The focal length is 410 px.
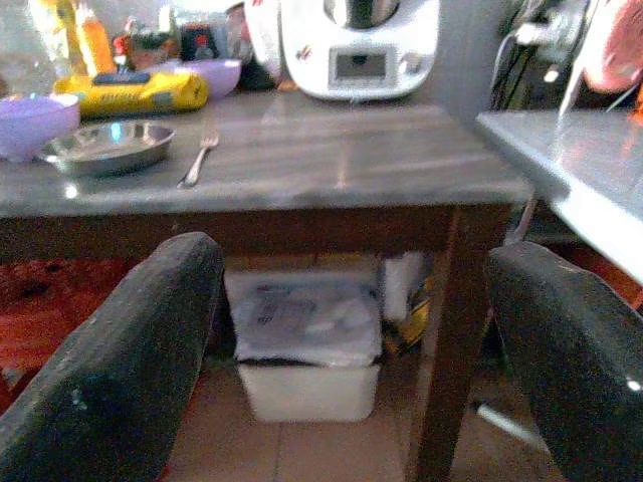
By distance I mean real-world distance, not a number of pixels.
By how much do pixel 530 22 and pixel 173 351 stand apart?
2.998ft

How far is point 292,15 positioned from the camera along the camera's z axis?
2.490 ft

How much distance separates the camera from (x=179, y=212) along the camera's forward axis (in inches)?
16.72

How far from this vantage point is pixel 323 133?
1.965 ft

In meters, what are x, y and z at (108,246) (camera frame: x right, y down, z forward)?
(-0.237, 0.013, 0.454)

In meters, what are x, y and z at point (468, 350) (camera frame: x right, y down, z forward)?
(0.202, 0.158, 0.553)

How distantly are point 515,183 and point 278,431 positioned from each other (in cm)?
80.2

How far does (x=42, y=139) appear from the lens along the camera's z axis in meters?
0.512

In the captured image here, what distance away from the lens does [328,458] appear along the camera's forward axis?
0.894 metres

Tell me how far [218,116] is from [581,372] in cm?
71.4

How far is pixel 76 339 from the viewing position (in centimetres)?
6.0

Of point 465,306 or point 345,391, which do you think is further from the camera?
point 345,391

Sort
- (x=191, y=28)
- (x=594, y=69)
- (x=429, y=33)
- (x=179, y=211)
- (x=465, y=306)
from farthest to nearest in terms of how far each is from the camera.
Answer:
(x=191, y=28) → (x=429, y=33) → (x=594, y=69) → (x=465, y=306) → (x=179, y=211)

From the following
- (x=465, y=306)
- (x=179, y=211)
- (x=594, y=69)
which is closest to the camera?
(x=179, y=211)

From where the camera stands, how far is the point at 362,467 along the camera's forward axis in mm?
874

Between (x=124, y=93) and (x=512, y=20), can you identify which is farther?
(x=512, y=20)

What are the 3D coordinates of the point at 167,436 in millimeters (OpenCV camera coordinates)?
(-26, 34, 69)

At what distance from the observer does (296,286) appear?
0.997 m

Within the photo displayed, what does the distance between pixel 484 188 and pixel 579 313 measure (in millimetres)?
371

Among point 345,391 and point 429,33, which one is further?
point 345,391

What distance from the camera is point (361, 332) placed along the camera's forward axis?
85.9 centimetres

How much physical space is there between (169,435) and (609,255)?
0.406m

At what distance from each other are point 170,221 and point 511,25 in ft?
2.597
